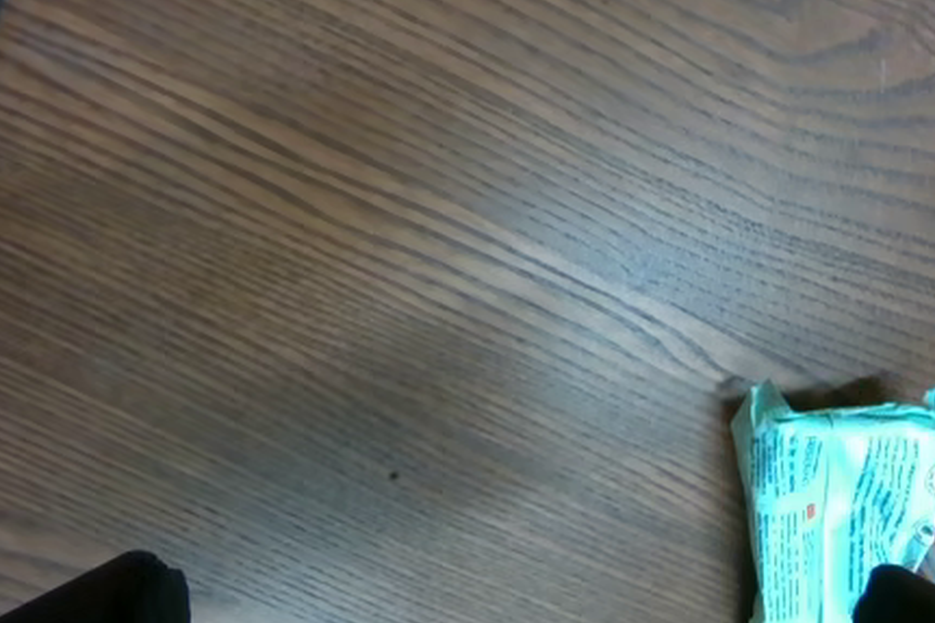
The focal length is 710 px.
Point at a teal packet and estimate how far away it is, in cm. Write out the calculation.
Pixel: (847, 465)
Edges: (750, 542), (933, 536)
Size in the image = sqrt((933 - 750)^2 + (542 - 536)^2) = 183 px
Actual size: about 6.6 cm
Depth = focal length * actual size / size in the image = 710 * 6.6 / 183 = 25.6 cm
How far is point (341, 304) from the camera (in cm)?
24.6
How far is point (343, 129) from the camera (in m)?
0.239
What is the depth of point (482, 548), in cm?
26.1
